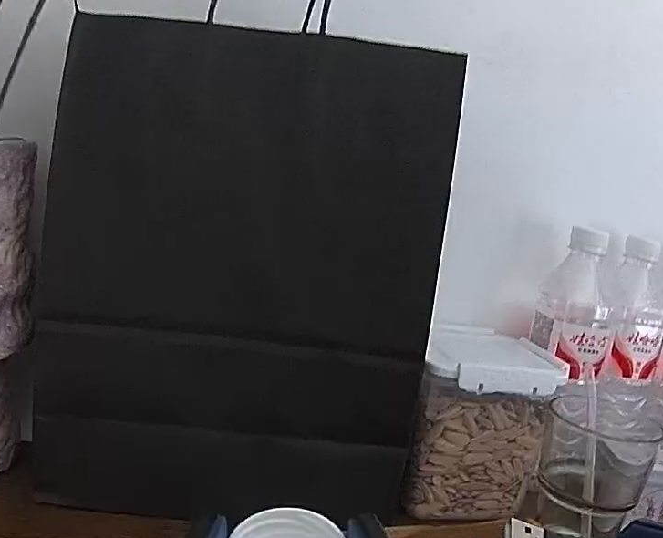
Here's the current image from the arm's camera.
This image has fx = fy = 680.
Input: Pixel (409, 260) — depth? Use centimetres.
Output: 43
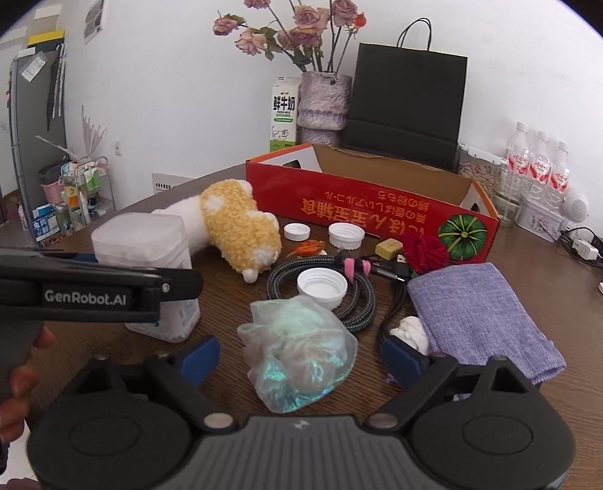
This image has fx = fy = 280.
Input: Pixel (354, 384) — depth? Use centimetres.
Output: 17
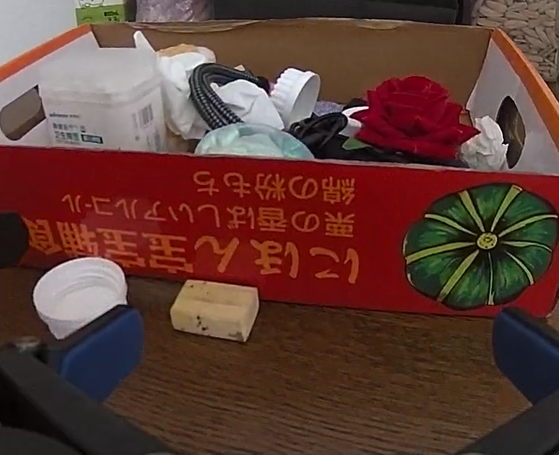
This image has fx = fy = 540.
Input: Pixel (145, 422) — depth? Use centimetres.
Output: 18
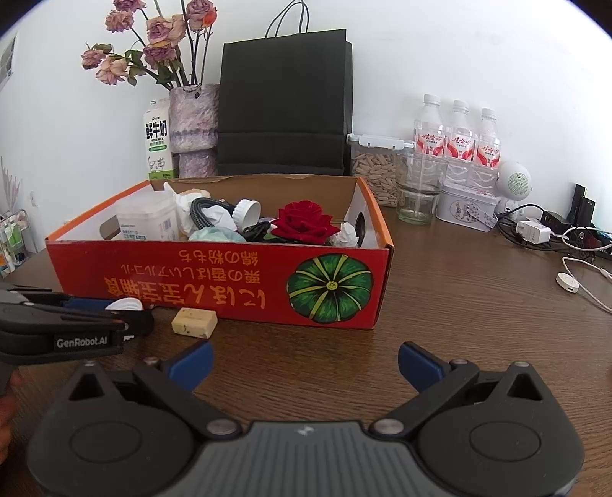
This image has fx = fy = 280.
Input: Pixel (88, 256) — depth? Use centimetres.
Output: 20
